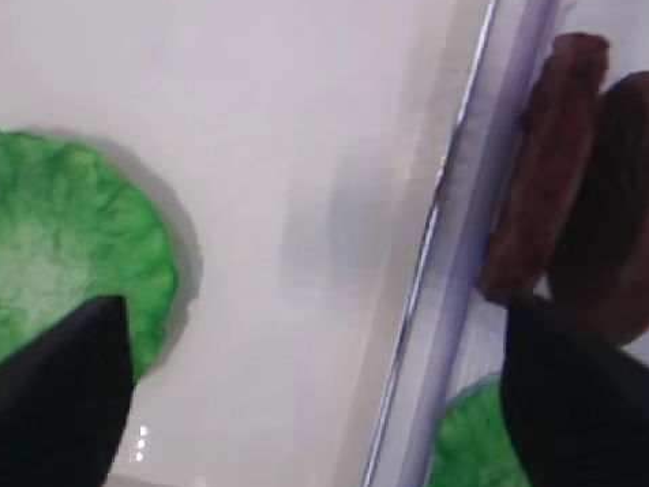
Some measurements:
Depth estimate for point column 394, row 359, please. Round it. Say it as you would aloud. Answer: twelve inches
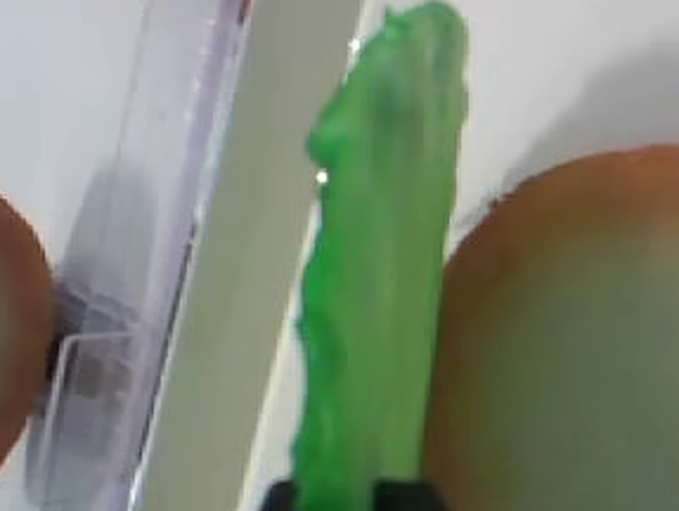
Depth estimate for point column 294, row 230, please. Round it. Say it as you would aloud. Answer: ten inches
